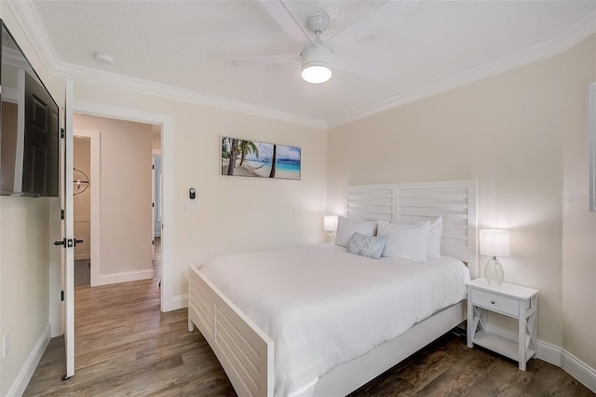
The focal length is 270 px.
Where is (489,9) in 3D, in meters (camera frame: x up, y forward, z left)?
(1.27, 1.82, -1.29)

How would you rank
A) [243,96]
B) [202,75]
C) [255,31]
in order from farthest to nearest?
[243,96]
[202,75]
[255,31]

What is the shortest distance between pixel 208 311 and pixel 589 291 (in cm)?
289

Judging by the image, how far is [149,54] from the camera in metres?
2.41

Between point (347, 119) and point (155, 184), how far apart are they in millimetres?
6668

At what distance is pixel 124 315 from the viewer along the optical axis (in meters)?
3.01

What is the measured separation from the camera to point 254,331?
144cm

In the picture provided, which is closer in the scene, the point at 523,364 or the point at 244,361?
the point at 244,361

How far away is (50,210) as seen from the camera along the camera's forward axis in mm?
2607

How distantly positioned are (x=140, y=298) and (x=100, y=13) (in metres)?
3.13

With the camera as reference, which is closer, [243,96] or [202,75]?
[202,75]

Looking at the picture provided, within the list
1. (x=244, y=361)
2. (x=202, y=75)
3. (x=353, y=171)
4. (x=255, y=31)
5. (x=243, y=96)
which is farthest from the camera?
(x=353, y=171)

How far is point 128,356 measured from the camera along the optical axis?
7.39 ft

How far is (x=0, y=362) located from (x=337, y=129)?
4200 mm

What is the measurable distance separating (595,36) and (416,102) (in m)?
1.49

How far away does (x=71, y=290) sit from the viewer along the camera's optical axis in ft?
6.39

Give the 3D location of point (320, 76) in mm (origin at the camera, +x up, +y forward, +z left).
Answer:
(880, 1962, -165)

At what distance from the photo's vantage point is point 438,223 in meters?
2.87

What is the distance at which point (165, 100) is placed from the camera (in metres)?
3.15

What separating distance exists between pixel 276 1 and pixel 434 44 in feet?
4.92

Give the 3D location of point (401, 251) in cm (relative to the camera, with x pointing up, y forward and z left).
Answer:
(-53, 274, -105)

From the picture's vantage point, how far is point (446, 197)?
2908 mm

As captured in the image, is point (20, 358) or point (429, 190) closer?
point (20, 358)
